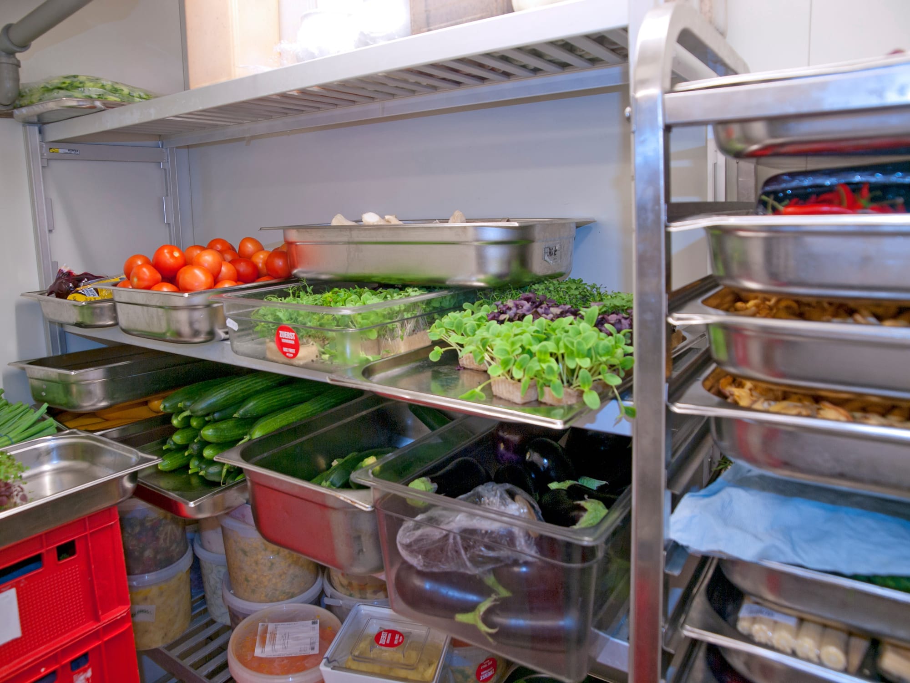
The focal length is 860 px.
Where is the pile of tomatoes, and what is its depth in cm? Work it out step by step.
Position in the image: (204, 266)
Opposite edges: (123, 273), (286, 258)
Apparent span = sqrt((286 - 123)^2 + (273 - 258)^2) = 164 px
Physical span: about 33.6 cm
Distance from the camera = focal length * physical span / apparent span = 860 * 33.6 / 164 = 176.2 cm
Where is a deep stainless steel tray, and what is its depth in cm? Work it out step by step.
Position in the image: (437, 251)
Opposite edges: (289, 254), (570, 248)
Apparent span = sqrt((570 - 289)^2 + (254 - 248)^2) = 281 px
Physical span: about 46.1 cm
Distance from the camera = focal length * physical span / apparent span = 860 * 46.1 / 281 = 141.1 cm
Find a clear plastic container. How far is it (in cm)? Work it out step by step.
Position in the image: (334, 326)
Opposite edges: (230, 333), (476, 297)
Apparent span = sqrt((476 - 230)^2 + (333 - 297)^2) = 249 px
Physical span: about 39.5 cm
Distance from the camera = focal length * physical span / apparent span = 860 * 39.5 / 249 = 136.4 cm
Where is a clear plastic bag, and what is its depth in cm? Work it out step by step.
Position in the image: (469, 533)
Opposite edges: (400, 552), (538, 515)
Apparent span = sqrt((538 - 400)^2 + (552 - 515)^2) = 143 px
Physical span: about 19.4 cm
Distance from the camera = focal length * physical span / apparent span = 860 * 19.4 / 143 = 116.7 cm
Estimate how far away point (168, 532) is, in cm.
192.0
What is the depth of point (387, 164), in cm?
186.6
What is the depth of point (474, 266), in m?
1.346
